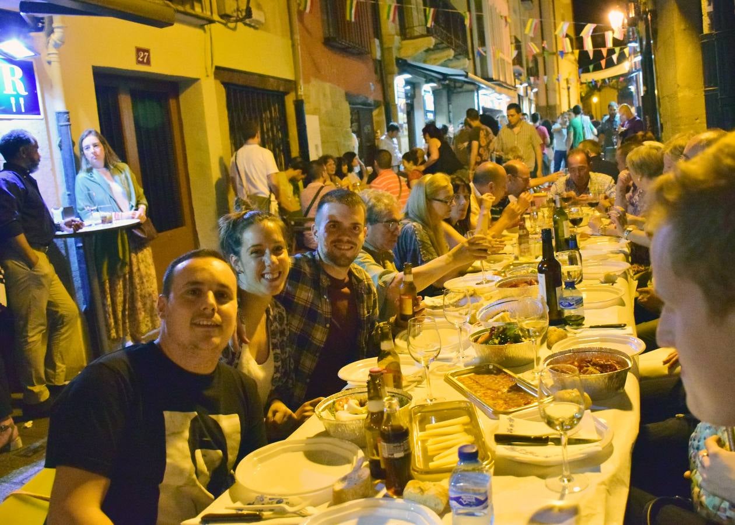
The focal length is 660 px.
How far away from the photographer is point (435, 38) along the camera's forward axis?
13.2m

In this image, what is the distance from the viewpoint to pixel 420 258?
172 inches

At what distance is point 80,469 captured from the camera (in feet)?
5.30

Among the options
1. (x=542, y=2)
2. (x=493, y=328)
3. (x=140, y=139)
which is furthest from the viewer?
(x=542, y=2)

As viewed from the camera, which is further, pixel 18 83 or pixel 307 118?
pixel 307 118

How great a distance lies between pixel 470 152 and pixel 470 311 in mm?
7669

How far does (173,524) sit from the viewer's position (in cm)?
176

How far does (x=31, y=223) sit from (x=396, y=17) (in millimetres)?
9782

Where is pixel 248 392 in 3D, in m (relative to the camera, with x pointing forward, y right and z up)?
(2.09, -0.38, -0.41)

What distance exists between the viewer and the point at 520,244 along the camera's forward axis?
4.56 meters

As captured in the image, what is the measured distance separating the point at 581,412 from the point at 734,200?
72 centimetres

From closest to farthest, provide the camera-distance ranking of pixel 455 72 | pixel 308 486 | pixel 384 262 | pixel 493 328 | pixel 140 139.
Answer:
pixel 308 486, pixel 493 328, pixel 384 262, pixel 140 139, pixel 455 72

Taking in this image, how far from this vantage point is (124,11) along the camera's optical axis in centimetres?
487

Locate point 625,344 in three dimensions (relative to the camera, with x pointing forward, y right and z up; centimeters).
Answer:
(237, 93, -30)

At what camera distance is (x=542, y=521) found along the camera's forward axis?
1397 mm

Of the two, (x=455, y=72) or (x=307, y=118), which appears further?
(x=455, y=72)

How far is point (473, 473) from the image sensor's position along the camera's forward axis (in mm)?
1351

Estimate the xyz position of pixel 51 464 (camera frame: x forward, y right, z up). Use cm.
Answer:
(160, -77, -49)

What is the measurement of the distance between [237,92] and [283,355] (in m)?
6.19

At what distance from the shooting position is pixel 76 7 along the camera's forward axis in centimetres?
462

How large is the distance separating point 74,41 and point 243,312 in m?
4.00

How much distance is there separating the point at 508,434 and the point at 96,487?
3.46ft
